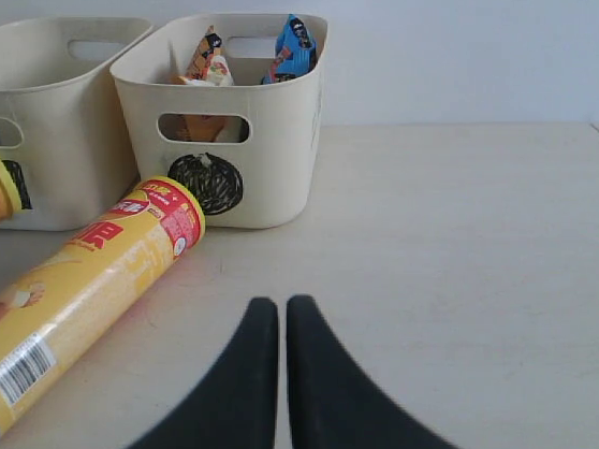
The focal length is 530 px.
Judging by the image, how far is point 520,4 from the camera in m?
0.60

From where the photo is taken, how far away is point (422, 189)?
553mm

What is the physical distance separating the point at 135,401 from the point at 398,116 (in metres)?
0.48

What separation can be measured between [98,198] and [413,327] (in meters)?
0.30

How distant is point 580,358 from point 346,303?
16.0 cm

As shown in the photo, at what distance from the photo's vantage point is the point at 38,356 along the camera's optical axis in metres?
0.30

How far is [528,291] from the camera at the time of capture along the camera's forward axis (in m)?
0.42

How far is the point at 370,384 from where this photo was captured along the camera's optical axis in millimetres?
84

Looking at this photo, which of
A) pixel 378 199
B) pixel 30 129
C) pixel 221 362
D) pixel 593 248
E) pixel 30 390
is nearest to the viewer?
pixel 221 362

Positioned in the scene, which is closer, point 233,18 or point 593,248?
point 593,248

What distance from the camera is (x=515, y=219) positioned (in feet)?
1.66

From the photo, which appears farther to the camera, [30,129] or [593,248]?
[593,248]

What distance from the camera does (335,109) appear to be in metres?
0.68

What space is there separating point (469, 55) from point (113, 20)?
427mm

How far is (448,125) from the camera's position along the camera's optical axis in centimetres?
69.0

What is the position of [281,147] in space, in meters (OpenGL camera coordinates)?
(-0.015, 0.065, -0.442)

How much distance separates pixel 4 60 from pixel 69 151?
0.746 ft

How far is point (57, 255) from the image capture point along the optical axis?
0.35 m

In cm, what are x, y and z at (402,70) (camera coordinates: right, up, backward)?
(12.6, 19.0, -64.6)

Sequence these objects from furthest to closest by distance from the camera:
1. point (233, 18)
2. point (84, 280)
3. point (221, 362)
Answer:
point (233, 18), point (84, 280), point (221, 362)

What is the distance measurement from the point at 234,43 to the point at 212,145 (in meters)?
0.25

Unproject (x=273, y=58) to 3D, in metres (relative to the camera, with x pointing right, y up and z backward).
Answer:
(-0.032, 0.204, -0.641)

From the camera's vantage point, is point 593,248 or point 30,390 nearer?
point 30,390
